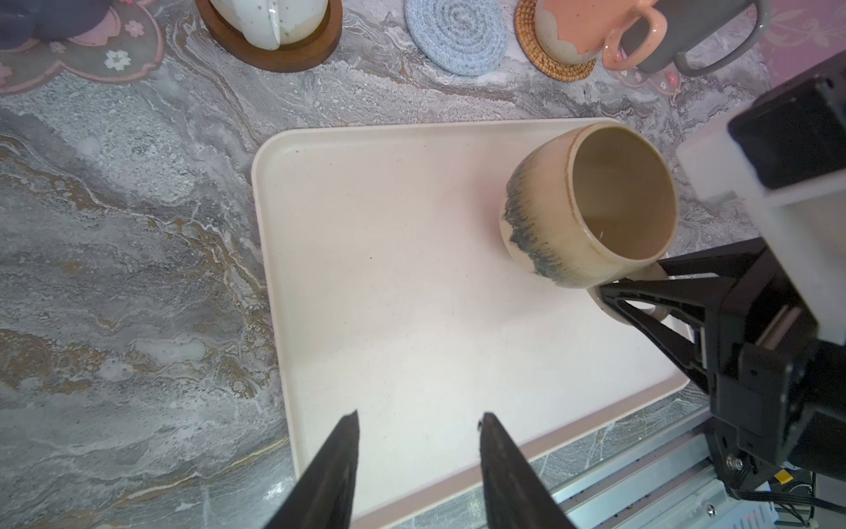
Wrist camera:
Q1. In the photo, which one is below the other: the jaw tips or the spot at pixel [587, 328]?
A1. The jaw tips

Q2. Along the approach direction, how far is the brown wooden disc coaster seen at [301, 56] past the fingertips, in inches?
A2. 8.6

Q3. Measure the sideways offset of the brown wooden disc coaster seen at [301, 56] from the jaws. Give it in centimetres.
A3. 9.1 to the left

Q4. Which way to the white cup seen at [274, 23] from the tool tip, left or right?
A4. left

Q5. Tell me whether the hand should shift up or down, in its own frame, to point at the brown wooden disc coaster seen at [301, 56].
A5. up

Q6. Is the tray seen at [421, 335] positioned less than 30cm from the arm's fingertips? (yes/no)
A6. Yes

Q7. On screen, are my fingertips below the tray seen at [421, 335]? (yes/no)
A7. Yes

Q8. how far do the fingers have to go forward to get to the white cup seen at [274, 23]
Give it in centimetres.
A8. 17.4

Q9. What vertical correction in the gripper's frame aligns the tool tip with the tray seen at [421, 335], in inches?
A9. 2.7 down

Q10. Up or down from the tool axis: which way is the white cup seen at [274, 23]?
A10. up

